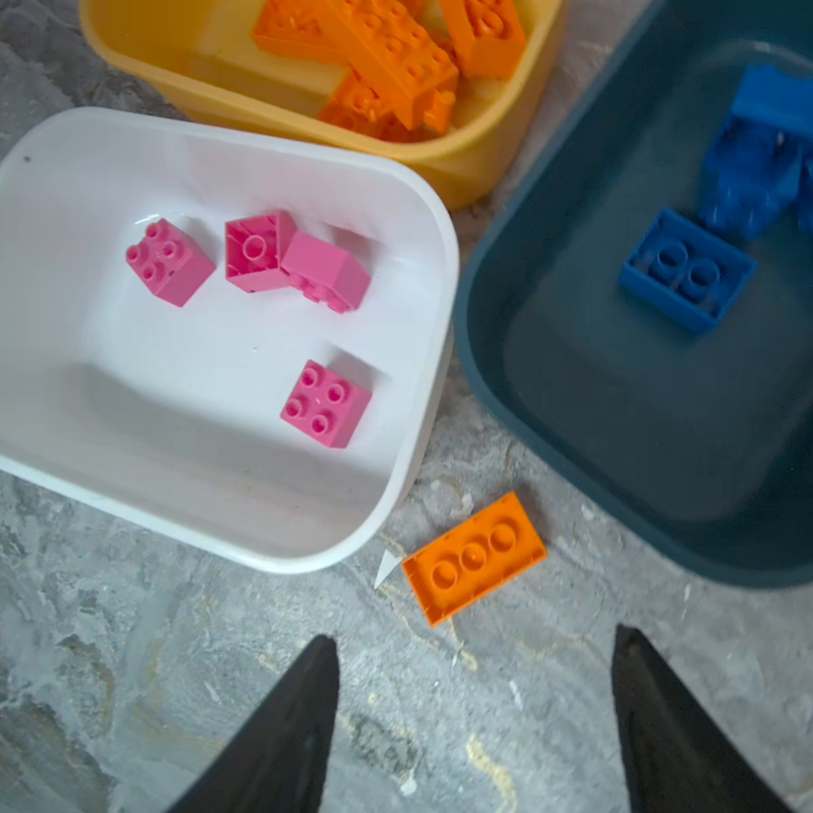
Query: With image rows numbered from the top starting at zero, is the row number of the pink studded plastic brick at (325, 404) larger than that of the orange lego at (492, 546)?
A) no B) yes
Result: A
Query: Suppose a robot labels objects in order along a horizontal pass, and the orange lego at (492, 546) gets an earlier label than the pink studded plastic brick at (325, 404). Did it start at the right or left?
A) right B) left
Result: A
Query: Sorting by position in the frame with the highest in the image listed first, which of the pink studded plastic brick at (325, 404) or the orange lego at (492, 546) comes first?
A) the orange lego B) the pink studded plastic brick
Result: B
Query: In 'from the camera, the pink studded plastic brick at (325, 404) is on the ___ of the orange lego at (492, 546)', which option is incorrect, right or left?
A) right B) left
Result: A
